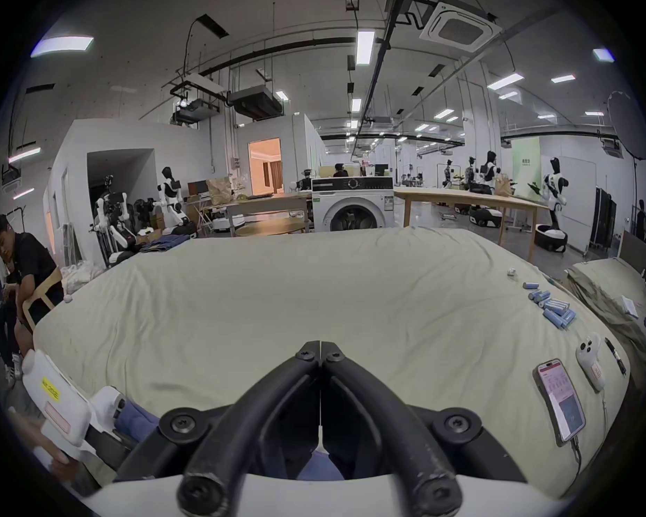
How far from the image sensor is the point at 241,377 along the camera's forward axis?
24.7 centimetres

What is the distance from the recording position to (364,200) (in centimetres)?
133.1

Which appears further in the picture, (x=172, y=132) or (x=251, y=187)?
(x=251, y=187)

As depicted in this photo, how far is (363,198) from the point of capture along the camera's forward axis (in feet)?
4.34

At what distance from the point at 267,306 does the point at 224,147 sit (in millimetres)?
6467

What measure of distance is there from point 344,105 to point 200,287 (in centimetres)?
966.3

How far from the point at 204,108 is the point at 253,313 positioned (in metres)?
6.31

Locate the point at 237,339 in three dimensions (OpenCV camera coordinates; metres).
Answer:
(-0.156, 0.150, 0.322)

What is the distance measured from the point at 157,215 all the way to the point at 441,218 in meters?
6.64

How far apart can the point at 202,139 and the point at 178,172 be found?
5.076 feet

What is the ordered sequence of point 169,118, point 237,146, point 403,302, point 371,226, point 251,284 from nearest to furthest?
1. point 403,302
2. point 251,284
3. point 371,226
4. point 169,118
5. point 237,146

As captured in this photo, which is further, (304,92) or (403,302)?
(304,92)

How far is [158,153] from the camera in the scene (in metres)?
3.34

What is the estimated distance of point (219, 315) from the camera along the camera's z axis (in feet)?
1.28

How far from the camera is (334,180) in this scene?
130.6cm

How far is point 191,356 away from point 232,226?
1.77m

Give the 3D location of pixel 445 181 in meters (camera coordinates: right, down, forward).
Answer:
(3.932, -2.447, 5.279)

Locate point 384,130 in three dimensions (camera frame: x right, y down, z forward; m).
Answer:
(2.678, -5.513, 7.120)

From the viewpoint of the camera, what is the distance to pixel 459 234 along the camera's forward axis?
2.666ft

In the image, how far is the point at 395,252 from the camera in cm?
66.7

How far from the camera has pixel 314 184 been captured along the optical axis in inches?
52.47

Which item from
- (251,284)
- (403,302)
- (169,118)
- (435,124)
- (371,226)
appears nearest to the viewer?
(403,302)

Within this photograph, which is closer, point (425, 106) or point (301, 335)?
point (301, 335)
